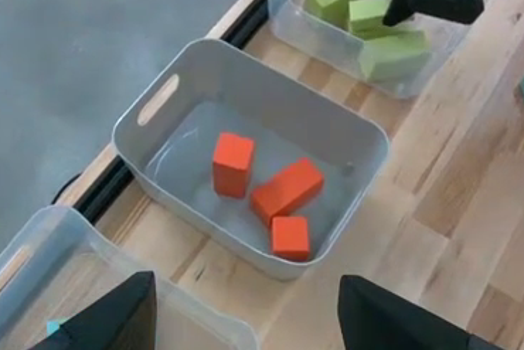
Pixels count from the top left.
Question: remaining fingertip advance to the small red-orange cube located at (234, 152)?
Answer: About 276 mm along the axis.

